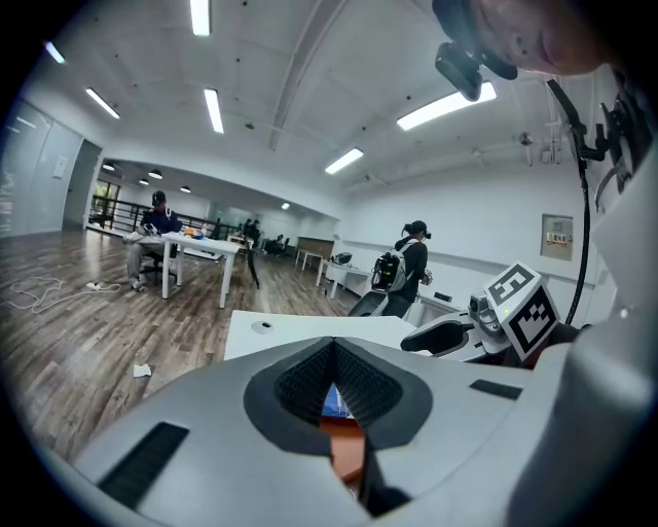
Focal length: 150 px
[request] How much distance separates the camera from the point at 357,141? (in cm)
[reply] 265.7 cm
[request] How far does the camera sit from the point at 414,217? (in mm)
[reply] 2827 mm
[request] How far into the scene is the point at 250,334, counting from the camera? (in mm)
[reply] 359 mm
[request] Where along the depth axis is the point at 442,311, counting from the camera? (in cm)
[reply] 173.6 cm
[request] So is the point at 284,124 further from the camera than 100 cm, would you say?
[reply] Yes
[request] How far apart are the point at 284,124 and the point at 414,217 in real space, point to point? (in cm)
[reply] 334.1 cm
